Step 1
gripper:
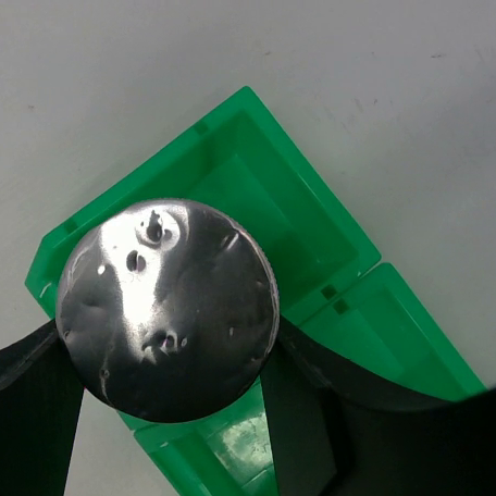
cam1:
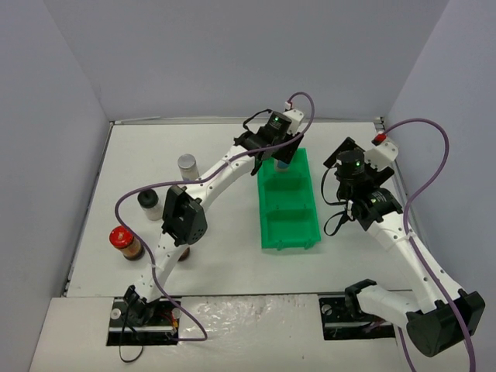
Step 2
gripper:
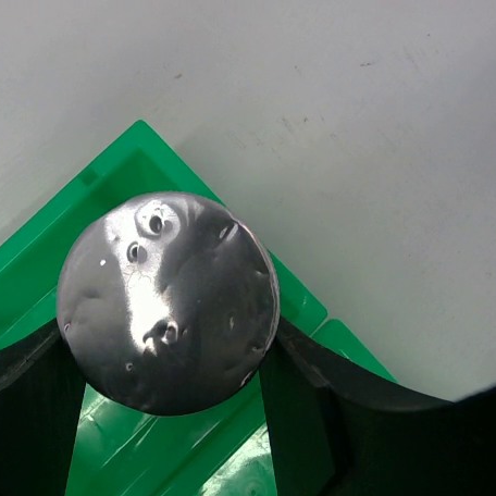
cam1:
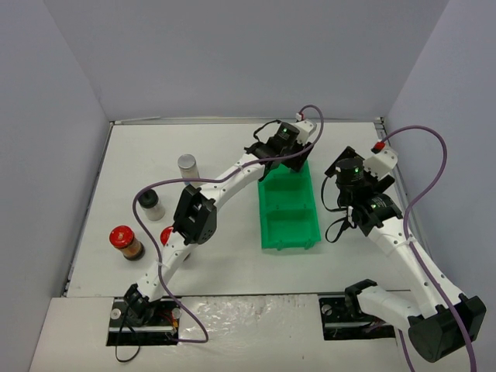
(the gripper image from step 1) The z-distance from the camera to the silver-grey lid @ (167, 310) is 102 millimetres.
